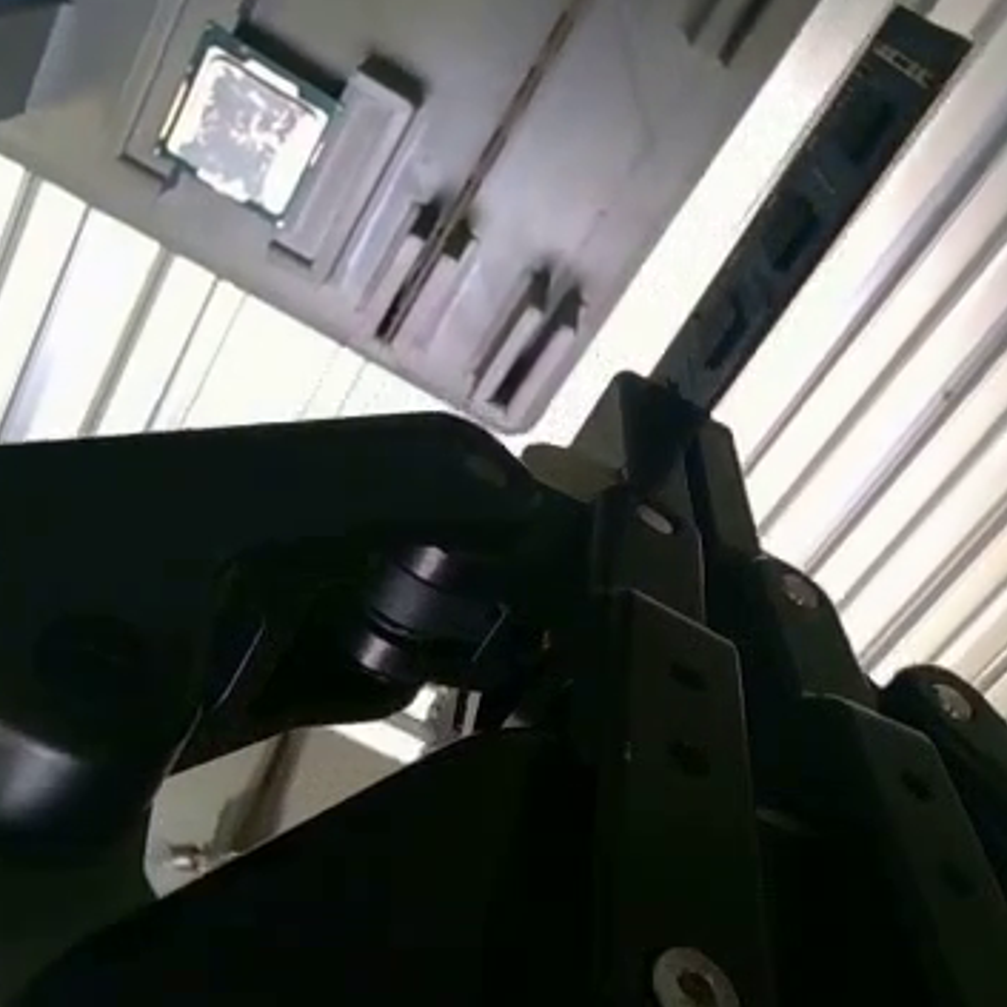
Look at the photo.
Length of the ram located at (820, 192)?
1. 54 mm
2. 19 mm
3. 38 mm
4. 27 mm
1
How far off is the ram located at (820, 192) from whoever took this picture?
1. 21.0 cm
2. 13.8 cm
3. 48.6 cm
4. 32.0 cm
2
